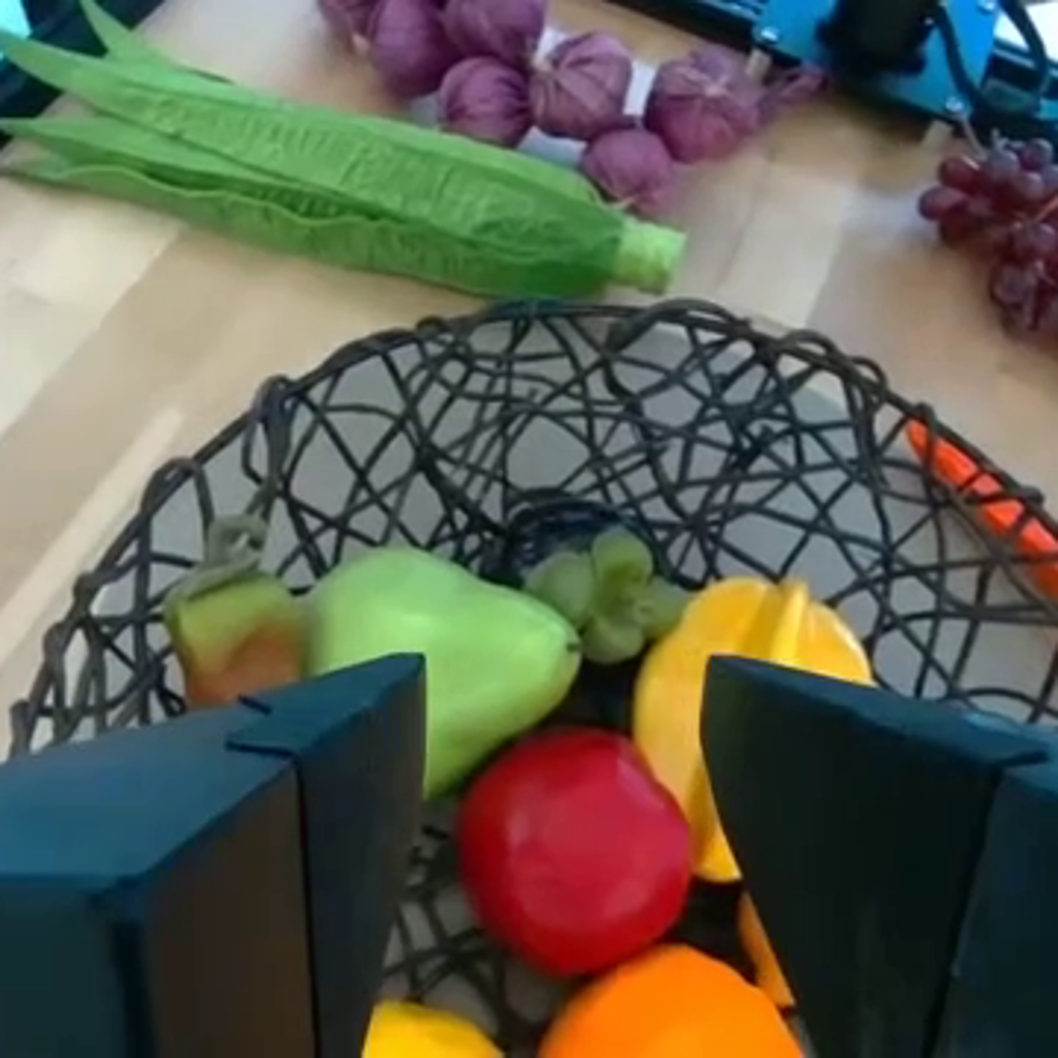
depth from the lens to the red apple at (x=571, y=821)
About 26.3 cm
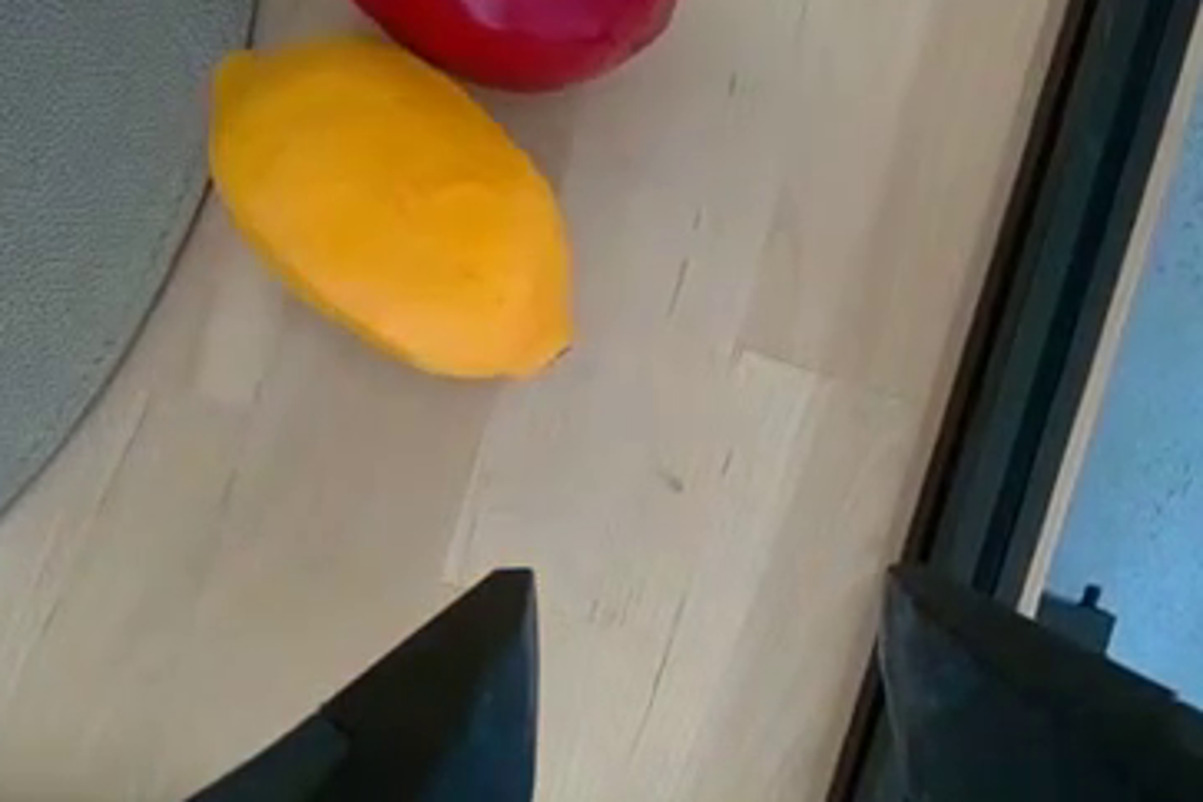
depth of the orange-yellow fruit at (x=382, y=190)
About 18.7 cm
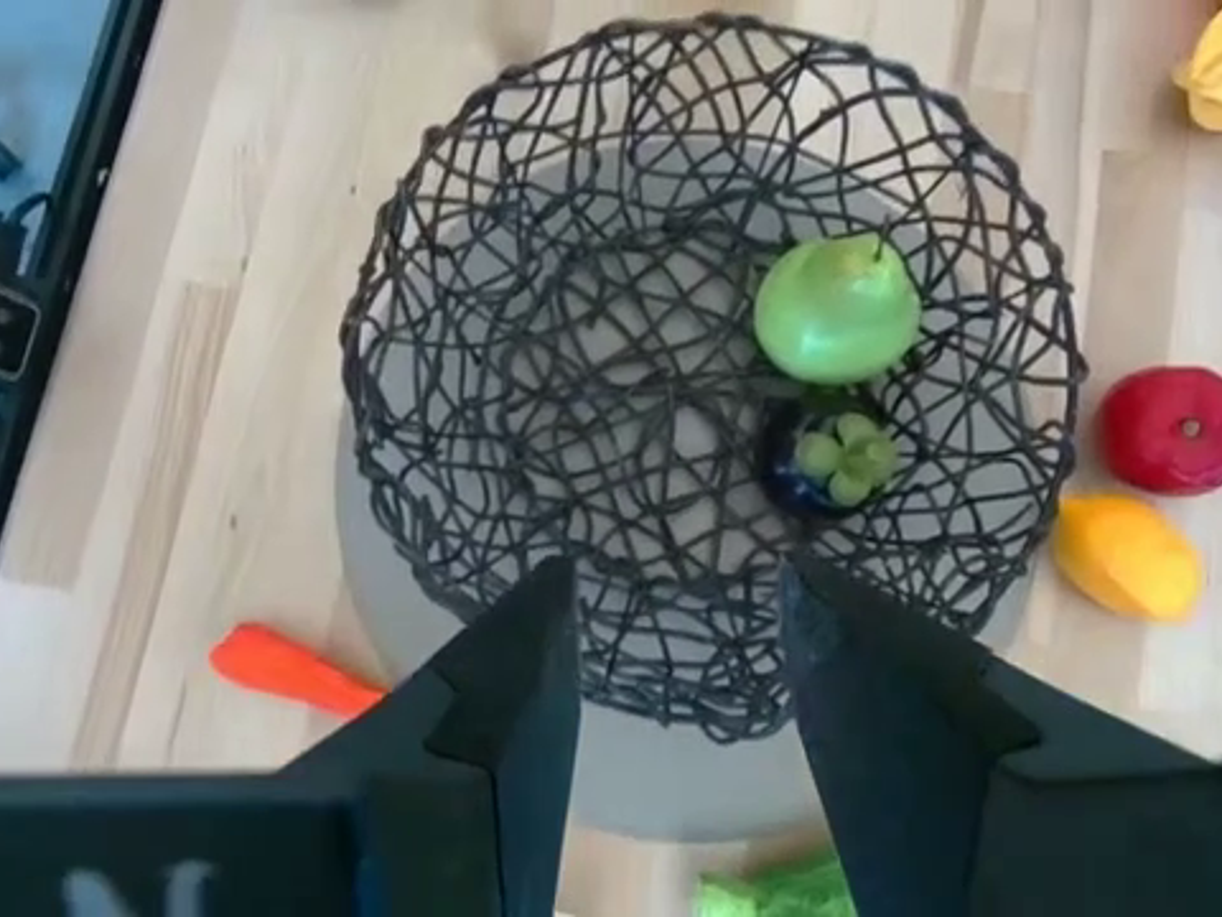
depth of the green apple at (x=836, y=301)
About 37.3 cm
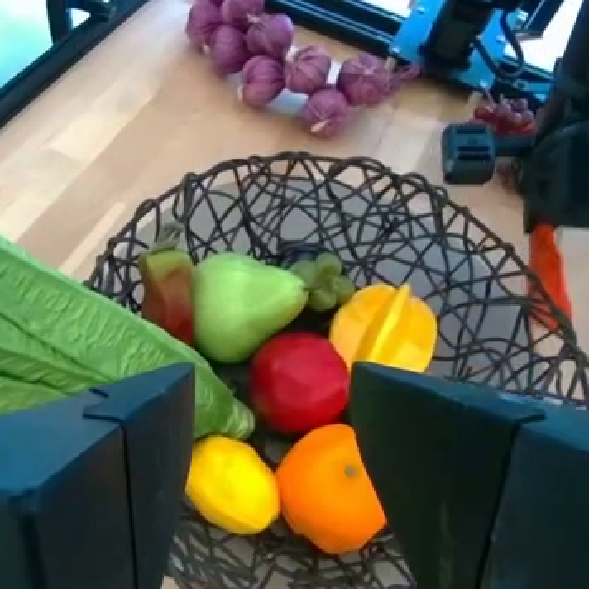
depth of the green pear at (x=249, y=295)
About 36.5 cm
